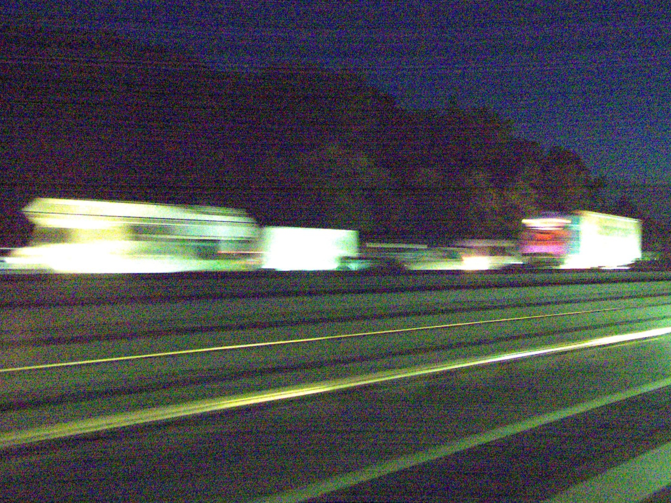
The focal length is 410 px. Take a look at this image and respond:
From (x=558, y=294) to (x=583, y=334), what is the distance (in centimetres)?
68

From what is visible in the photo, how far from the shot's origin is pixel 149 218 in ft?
53.9

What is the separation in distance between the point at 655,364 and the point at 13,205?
6212cm

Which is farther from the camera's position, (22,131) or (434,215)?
(434,215)

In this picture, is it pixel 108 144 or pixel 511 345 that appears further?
pixel 108 144

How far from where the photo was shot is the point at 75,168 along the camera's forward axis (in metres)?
61.9

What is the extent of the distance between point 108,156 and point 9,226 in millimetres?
19802

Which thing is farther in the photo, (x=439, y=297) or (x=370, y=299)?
(x=439, y=297)

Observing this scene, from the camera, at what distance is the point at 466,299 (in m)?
3.75

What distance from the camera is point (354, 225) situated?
54.0 metres

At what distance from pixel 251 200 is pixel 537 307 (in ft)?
171

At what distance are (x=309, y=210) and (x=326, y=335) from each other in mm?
48686

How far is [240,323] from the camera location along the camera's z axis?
285 centimetres

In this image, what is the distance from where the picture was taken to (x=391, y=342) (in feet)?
11.0

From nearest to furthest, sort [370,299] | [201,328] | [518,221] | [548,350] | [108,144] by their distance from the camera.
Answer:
[201,328] → [370,299] → [548,350] → [108,144] → [518,221]

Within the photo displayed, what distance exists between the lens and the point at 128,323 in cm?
249

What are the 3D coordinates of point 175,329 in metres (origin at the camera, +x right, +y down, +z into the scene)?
(-1.00, 0.47, 2.65)

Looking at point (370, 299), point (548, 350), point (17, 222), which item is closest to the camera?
point (370, 299)

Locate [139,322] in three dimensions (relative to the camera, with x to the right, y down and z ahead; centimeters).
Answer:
(-115, 40, 251)

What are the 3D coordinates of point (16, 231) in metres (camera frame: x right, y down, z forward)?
(-43.28, -2.64, 59.29)

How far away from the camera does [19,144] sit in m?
61.8

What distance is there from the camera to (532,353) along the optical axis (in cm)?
518

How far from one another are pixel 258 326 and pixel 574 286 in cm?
361
